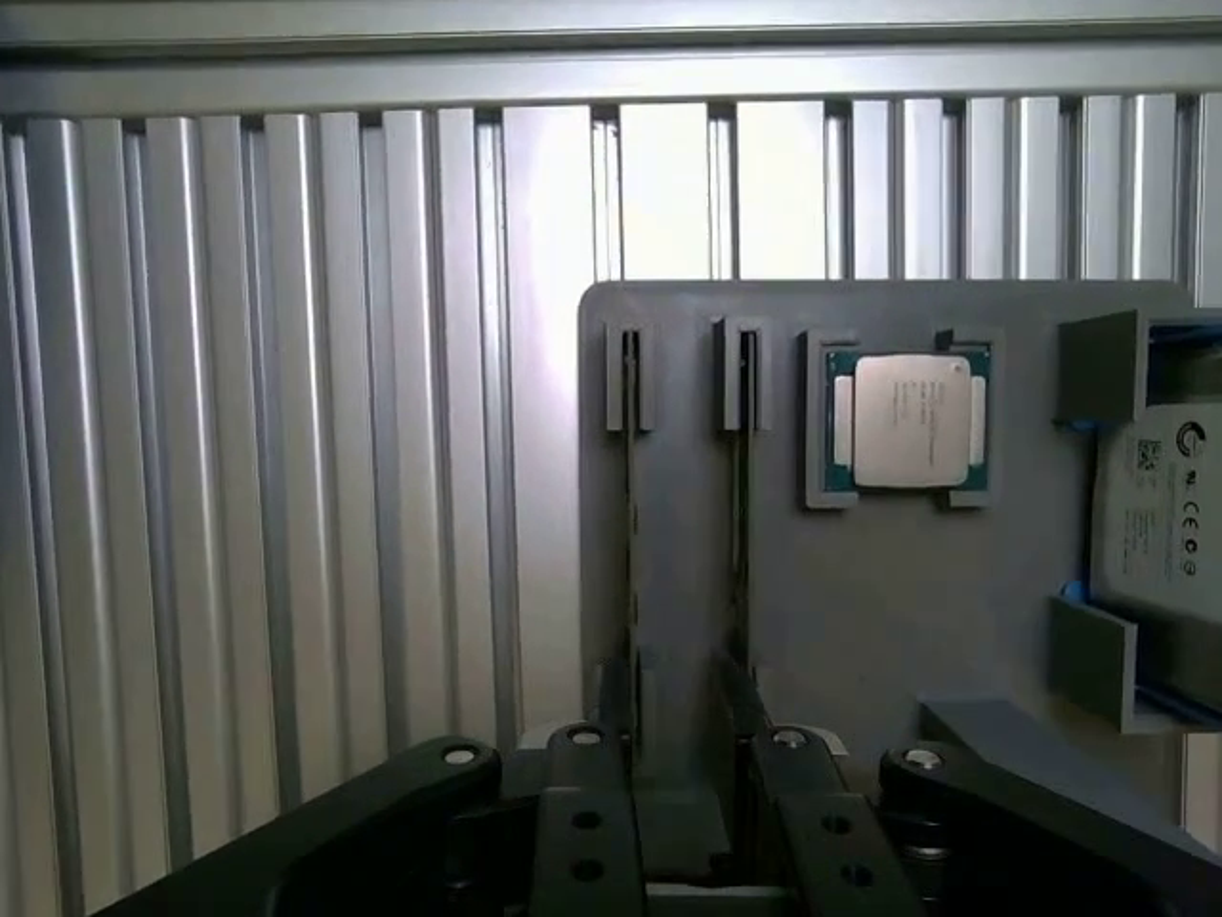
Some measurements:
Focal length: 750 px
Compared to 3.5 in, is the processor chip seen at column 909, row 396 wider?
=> Nope
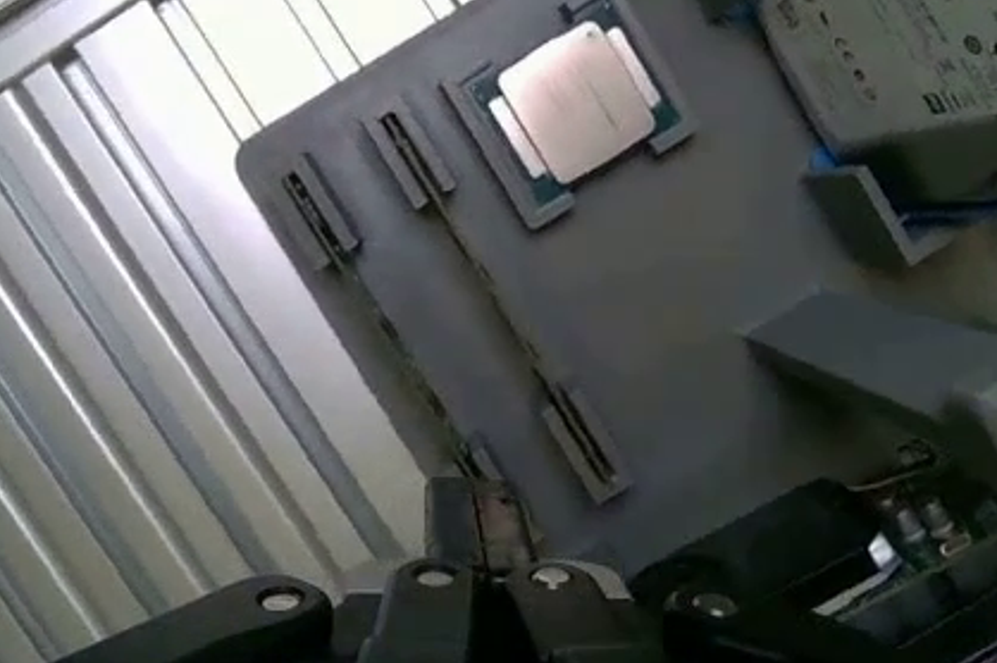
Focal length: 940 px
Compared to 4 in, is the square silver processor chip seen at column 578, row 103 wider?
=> Nope
